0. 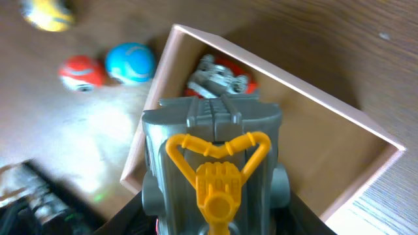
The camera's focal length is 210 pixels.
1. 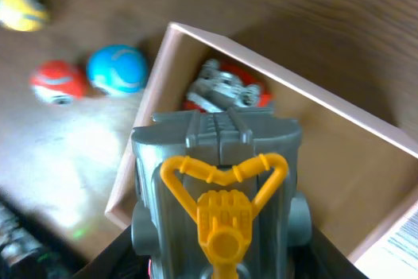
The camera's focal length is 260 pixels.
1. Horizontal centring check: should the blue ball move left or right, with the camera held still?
right
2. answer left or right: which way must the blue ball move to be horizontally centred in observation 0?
right
